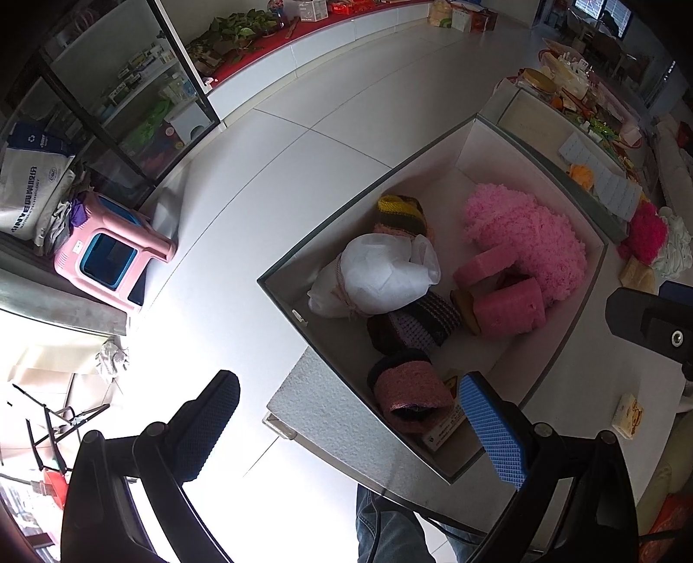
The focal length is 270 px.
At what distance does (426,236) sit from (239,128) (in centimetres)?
133.8

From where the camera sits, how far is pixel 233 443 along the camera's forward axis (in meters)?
0.77

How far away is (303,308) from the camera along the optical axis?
28.1 centimetres

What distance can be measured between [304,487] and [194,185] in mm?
1345

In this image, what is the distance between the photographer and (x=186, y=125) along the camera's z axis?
35.70 inches

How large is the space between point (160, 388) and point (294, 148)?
1.16m

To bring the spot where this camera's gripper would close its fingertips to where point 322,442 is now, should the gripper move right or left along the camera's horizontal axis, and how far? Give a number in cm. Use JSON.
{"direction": "left", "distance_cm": 2.7}

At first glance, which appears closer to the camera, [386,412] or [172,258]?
[386,412]

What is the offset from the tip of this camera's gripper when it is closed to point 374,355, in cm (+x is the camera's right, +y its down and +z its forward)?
(2.7, 2.8, 13.7)

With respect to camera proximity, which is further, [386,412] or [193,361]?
[193,361]

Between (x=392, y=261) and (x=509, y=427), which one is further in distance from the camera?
(x=392, y=261)

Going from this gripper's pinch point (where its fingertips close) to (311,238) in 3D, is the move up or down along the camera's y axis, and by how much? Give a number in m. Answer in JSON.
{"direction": "up", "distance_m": 0.076}

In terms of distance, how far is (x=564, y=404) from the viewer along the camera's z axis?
23.9cm

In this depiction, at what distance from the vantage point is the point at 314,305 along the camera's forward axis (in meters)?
0.25

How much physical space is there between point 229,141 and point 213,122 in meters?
0.16

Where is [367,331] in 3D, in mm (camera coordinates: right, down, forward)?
(19, 38, 273)

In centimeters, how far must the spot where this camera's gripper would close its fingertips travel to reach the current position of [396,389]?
7.2

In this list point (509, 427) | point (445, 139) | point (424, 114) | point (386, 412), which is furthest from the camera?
point (424, 114)

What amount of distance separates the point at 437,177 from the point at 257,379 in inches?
31.18

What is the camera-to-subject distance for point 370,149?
3.326ft

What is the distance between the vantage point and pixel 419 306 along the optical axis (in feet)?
0.78

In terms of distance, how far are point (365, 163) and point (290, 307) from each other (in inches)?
35.85

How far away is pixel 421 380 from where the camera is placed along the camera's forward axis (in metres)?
0.19

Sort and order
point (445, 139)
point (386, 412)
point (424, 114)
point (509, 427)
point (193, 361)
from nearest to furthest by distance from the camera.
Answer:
point (509, 427), point (386, 412), point (445, 139), point (193, 361), point (424, 114)

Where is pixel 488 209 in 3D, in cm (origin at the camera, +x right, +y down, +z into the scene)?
(14.6, -8.8, 24.1)

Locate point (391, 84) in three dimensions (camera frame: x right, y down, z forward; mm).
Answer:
(240, -1184, 1144)

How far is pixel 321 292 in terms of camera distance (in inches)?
9.04
